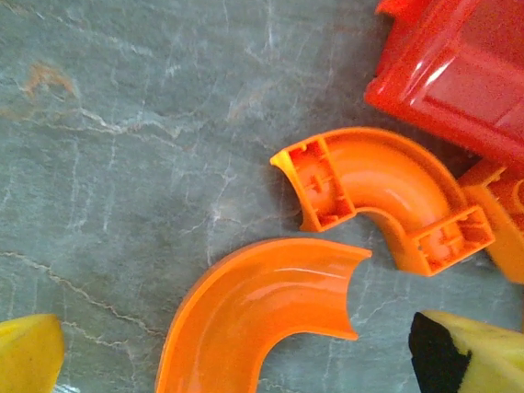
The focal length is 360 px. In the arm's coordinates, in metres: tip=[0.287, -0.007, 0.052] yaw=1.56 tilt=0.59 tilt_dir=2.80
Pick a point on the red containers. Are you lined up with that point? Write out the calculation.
Red containers: at (454, 57)
Spot straight below the gripper: (216, 309)
Offset right in the image ≈ 0.070 m
Offset up in the image ≈ 0.078 m
Image right, in the arm's axes = (cos(yaw), sin(yaw)) = (cos(1.56), sin(1.56)) = (0.011, 1.000)
Image up, in the arm's axes = (-sin(yaw), cos(yaw)) = (-1.000, 0.011)
Move = offset right × image right + offset up × image up = 0.070 × (0.011, 1.000) + 0.078 × (-1.000, 0.011) = (-0.077, 0.071) m
Goal = tip + move = (0.287, -0.007) + (-0.077, 0.071) = (0.210, 0.064) m
Length of the move = √((-0.077)² + 0.071²) = 0.105 m
Lined up (within 0.02 m)? 0.105 ≥ 0.02, so no
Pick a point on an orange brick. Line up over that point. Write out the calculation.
Orange brick: at (505, 225)
Spot straight below the gripper: (216, 309)
Offset right in the image ≈ 0.107 m
Offset up in the image ≈ 0.027 m
Image right, in the arm's axes = (cos(yaw), sin(yaw)) = (cos(1.56), sin(1.56)) = (0.011, 1.000)
Image up, in the arm's axes = (-sin(yaw), cos(yaw)) = (-1.000, 0.011)
Move = offset right × image right + offset up × image up = 0.107 × (0.011, 1.000) + 0.027 × (-1.000, 0.011) = (-0.026, 0.107) m
Goal = tip + move = (0.287, -0.007) + (-0.026, 0.107) = (0.261, 0.100) m
Length of the move = √((-0.026)² + 0.107²) = 0.110 m
Lined up before the move (within 0.02 m)? 0.110 ≥ 0.02, so no
